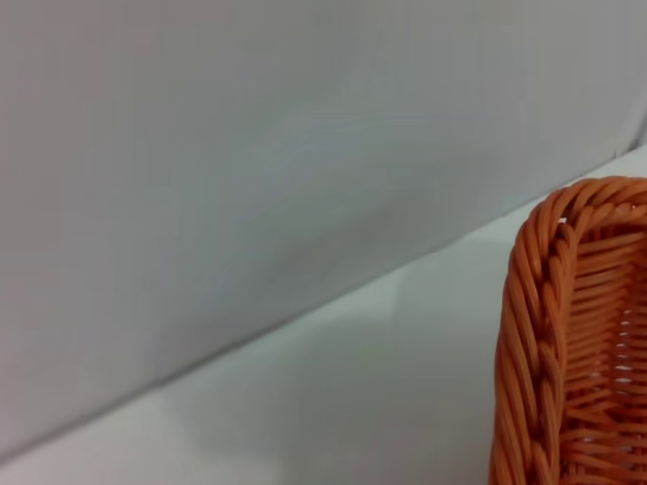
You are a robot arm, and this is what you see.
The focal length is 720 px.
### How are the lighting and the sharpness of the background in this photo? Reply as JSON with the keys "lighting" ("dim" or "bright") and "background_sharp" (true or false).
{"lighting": "dim", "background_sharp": false}

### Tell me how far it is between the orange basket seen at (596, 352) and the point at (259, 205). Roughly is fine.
13 cm

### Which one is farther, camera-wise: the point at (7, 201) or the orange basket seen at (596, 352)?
The orange basket seen at (596, 352)

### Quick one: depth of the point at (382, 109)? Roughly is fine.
22 cm

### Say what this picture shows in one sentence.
Part of an orange-brown woven basket sits at the right edge of the picture on a white surface, with a plain greyish-white wall or panel behind it.

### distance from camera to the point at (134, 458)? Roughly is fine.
28 cm

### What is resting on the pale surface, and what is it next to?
An orange-brown woven basket is on the pale surface, next to a plain greyish-white upright panel.

